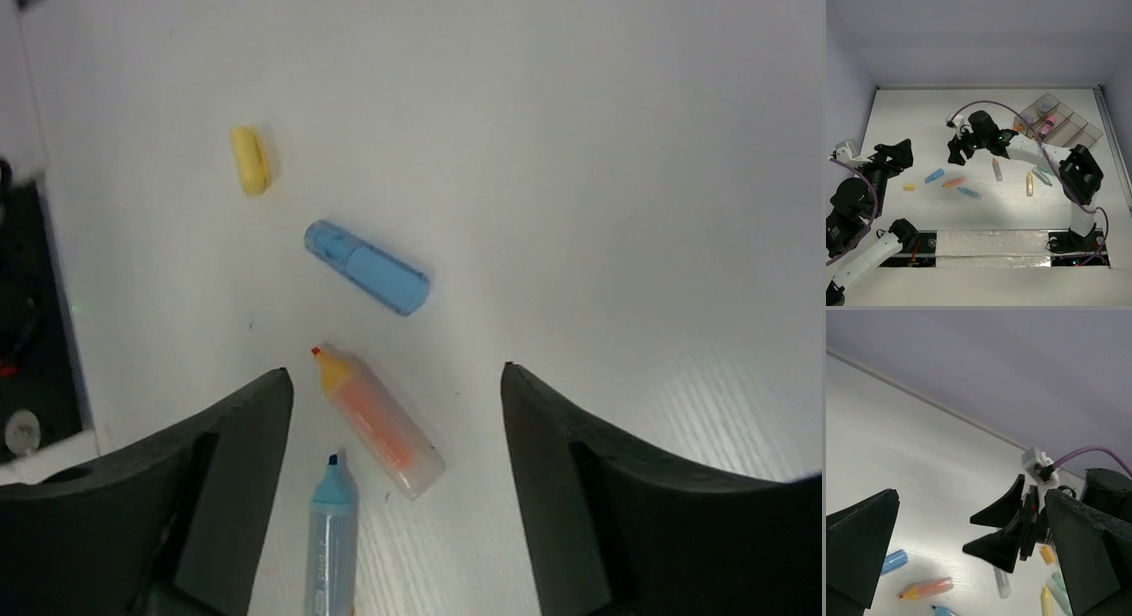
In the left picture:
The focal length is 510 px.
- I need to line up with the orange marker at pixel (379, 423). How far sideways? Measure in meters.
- It's 0.013 m to the left.
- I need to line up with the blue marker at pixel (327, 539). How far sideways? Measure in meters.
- It's 0.041 m to the left.
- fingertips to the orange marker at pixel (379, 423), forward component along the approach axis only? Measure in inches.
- 2.0 in or so.
